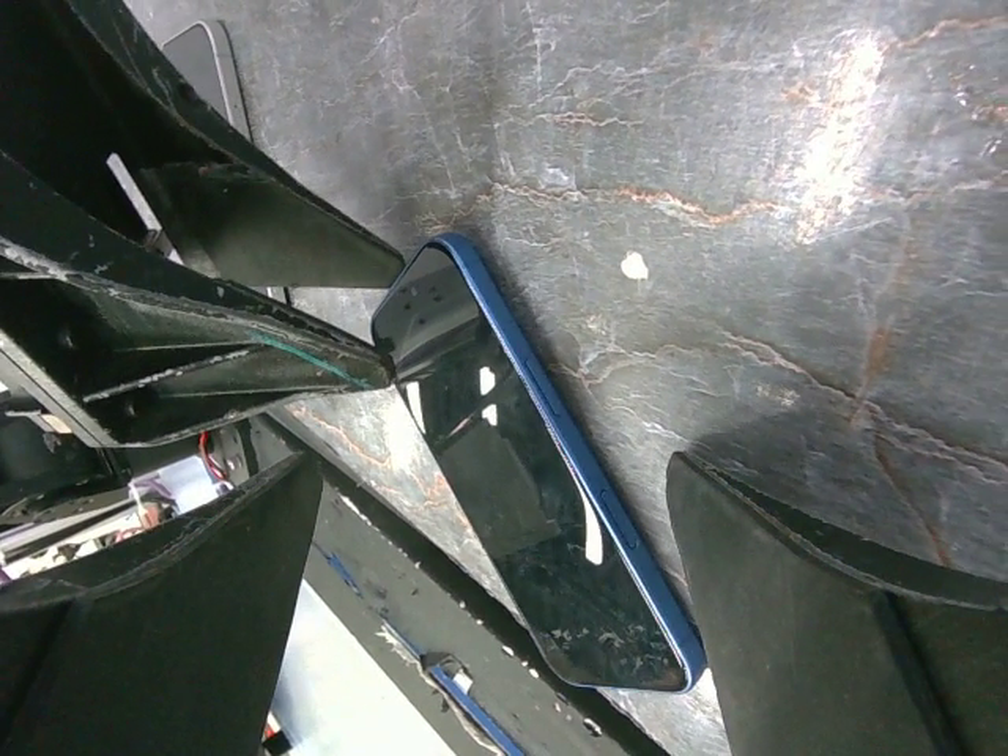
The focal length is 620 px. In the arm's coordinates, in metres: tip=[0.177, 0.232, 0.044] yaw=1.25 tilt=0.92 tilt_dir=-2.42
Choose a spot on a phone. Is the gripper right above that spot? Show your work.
Phone: pixel (607, 621)
Where the gripper would land: (573, 424)
Error right in the image ≈ 0.017 m
Error up in the image ≈ -0.059 m
Image right, in the arm's axes = (cos(yaw), sin(yaw)) = (cos(1.25), sin(1.25)) = (0.315, 0.949)
Image up, in the arm's axes = (-sin(yaw), cos(yaw)) = (-0.949, 0.315)
Move = error right × image right + error up × image up = 0.017 × (0.315, 0.949) + (-0.059) × (-0.949, 0.315) = (0.061, -0.002) m
Target = tip + move = (0.177, 0.232) + (0.061, -0.002) = (0.238, 0.230) m
Distance to move = √(0.061² + (-0.002)²) = 0.061 m
Lined up (within 0.02 m)? 0.061 ≥ 0.02, so no
